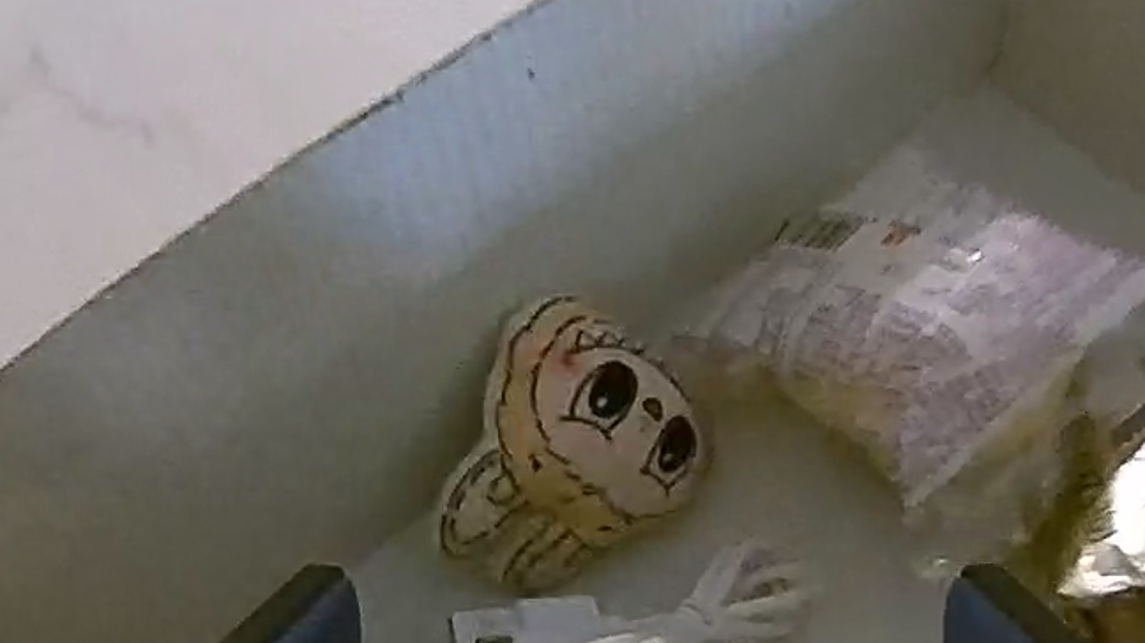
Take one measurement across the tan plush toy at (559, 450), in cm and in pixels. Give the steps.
Physical size ≈ 4.2 cm
Edge pixels: (487, 424), (686, 497)
Size in the image = √((686 − 487)² + (497 − 424)²) = 212 px
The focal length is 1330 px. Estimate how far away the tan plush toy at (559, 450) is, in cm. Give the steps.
Depth = focal length × physical size ÷ size in the image = 1330 × 4.2 ÷ 212 = 26.3 cm
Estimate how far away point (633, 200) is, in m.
0.261
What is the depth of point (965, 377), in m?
0.231
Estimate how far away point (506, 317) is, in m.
0.254
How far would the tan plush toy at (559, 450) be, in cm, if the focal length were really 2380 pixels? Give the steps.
Depth = focal length × physical size ÷ size in the image = 2380 × 4.2 ÷ 212 = 47.2 cm
